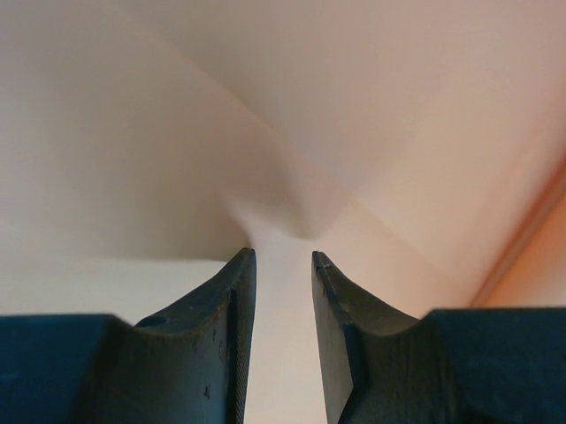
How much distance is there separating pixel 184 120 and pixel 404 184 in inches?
4.16

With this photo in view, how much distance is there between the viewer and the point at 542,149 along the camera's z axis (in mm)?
190

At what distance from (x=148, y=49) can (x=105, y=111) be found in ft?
0.074

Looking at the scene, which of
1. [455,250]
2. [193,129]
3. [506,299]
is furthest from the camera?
[506,299]

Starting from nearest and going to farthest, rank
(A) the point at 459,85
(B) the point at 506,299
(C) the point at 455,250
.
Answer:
(A) the point at 459,85 < (C) the point at 455,250 < (B) the point at 506,299

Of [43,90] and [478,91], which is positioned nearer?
[43,90]

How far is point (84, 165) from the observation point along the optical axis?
10.8cm

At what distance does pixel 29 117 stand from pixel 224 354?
0.085 metres

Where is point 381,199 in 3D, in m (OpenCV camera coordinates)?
(0.048, -0.006, 0.164)

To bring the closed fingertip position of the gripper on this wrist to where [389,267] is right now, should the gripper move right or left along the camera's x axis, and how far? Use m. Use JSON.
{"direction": "right", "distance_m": 0.061}

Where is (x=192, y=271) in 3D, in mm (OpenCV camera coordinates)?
(-36, 25, 144)

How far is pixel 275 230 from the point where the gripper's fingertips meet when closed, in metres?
0.011

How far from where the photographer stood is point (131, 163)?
11.3 cm

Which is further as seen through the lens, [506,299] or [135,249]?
[506,299]

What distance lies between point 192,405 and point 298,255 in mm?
105

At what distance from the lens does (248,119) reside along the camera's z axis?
0.120m

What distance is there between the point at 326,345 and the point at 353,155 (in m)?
0.080

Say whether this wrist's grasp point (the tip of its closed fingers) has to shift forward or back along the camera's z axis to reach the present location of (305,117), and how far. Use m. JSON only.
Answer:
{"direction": "back", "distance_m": 0.021}

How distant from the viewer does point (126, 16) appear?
0.306ft

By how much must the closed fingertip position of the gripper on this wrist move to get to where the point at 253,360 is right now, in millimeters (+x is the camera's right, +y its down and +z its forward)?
(-16, 63, 41)

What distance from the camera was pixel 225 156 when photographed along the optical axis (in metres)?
0.124

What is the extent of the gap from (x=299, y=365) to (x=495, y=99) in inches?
6.96

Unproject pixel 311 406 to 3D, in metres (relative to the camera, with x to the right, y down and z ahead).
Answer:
(0.022, 0.136, 0.241)

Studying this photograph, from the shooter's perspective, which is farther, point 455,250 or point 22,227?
point 455,250

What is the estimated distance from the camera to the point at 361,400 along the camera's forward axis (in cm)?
6.3

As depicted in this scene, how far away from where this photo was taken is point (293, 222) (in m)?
0.151

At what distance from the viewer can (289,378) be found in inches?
8.34
